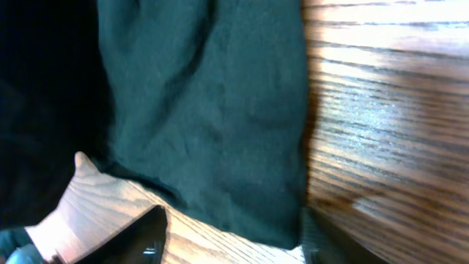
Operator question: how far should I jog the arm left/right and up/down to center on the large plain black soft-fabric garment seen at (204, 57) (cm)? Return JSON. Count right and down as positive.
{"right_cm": -1.4, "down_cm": -5.6}
